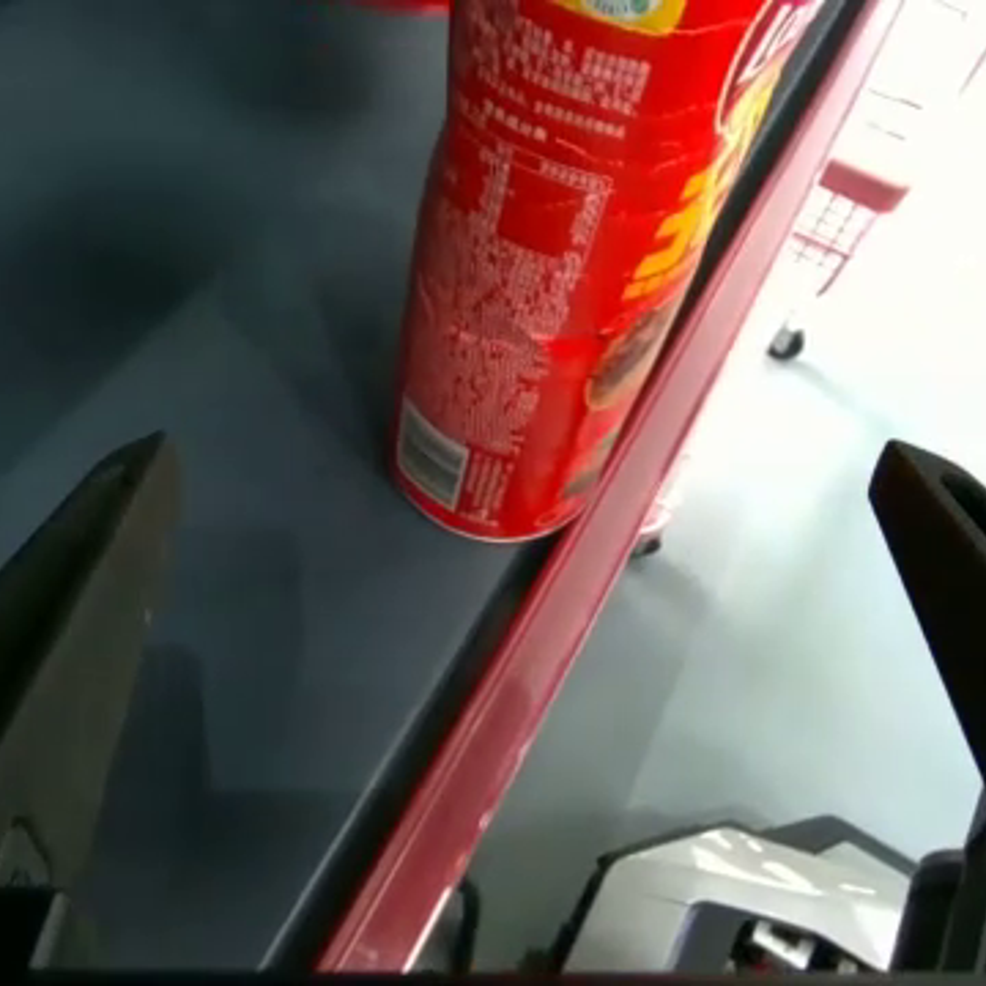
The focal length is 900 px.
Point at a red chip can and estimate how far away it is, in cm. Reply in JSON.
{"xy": [609, 91], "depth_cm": 13.7}
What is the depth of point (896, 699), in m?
1.253
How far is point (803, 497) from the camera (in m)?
1.408
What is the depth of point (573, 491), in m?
0.248
